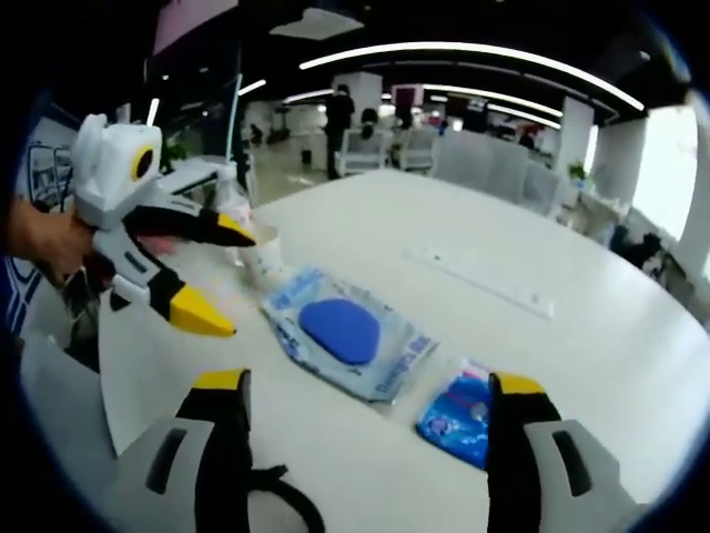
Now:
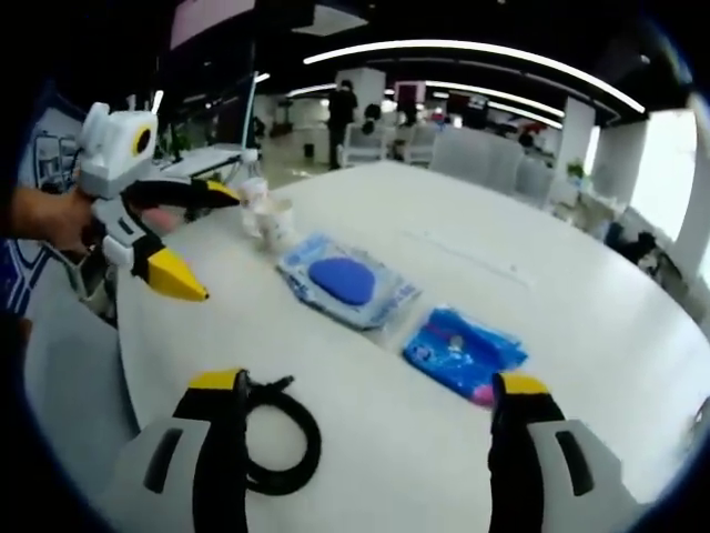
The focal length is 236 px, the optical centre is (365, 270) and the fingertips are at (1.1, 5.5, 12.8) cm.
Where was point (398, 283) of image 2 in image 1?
[408, 334]
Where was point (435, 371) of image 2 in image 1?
[453, 447]
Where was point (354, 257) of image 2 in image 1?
[354, 297]
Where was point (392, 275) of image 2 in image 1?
[400, 323]
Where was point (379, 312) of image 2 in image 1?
[387, 377]
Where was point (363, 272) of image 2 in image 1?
[365, 320]
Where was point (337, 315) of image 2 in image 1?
[335, 381]
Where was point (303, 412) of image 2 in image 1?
[303, 500]
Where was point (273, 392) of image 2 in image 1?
[268, 478]
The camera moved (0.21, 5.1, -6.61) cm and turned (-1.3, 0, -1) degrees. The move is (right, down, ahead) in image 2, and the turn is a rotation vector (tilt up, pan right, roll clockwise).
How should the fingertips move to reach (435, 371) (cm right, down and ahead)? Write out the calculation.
In image 1: (453, 447)
Lens distortion: too large to triangulate
Depth ≈ 22.9 cm
Right of the camera ≈ 7.5 cm
Down from the camera ≈ 10.9 cm
Offset = (right, down, depth) - fingertips = (7.5, 10.9, 22.9) - (1.1, 5.5, 12.8) = (6.4, 5.4, 10.1) cm
Between the fingers? no
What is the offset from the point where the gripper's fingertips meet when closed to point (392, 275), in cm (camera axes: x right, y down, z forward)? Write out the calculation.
In image 1: (400, 323)
Lens distortion: small
Without the rotation = (400, 323) rotated by (1.3, 0, 1) degrees = (399, 318)
Parallax in y = 318 - 275 = 43 px
Pixels from centre = 318 - 270 = 48 px
Depth = (focal length · move down - pixels from centre · move ahead) / parallax = (236 · 5.1 - 48 · (-6.61)) / 43 = (1203.6 - (-317.28)) / 43 = 1520.88 / 43 = 35.4 cm
Right of the camera = (x - centre x) · depth / focal length = (392 - 365) · 35.4 / 236 = 4.0 cm
Down from the camera = (y - centre y) · depth / focal length = (275 - 270) · 35.4 / 236 = 0.8 cm
Offset = (right, down, depth) - fingertips = (4.0, 0.8, 35.4) - (1.1, 5.5, 12.8) = (2.9, -4.7, 22.6) cm
Between the fingers? no
